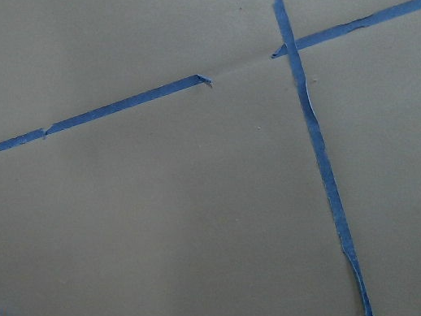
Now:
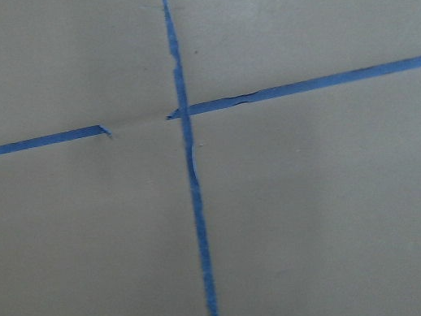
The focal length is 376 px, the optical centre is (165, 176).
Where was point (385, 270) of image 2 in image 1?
out of view
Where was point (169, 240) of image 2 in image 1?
[290, 186]
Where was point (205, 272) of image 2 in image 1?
[336, 216]
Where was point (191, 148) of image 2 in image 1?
[304, 84]
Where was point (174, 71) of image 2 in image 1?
[274, 5]
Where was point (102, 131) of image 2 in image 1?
[201, 80]
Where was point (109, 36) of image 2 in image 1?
out of view
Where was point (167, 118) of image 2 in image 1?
[271, 56]
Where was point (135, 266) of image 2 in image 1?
[254, 219]
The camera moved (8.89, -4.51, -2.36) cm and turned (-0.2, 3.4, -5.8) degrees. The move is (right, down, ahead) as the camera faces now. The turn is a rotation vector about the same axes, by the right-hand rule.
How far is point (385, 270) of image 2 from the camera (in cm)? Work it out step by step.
Match in image 1: out of view, so can't triangulate
Depth ~ 33.8 cm
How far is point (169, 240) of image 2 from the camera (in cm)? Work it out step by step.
Match in image 1: (290, 186)
Lens distortion: small
Corrected for the turn = (290, 186) rotated by (0.2, -3.4, 5.8) degrees = (264, 196)
Shift in x = 264 - 169 = 95 px
Pixels from centre = 264 - 165 = 99 px
Depth = (focal length * move right - pixels from centre * move ahead) / shift = (376 * 8.89 - 99 * (-2.36)) / 95 = (3342.64 - (-233.64)) / 95 = 3576.28 / 95 = 37.6 cm
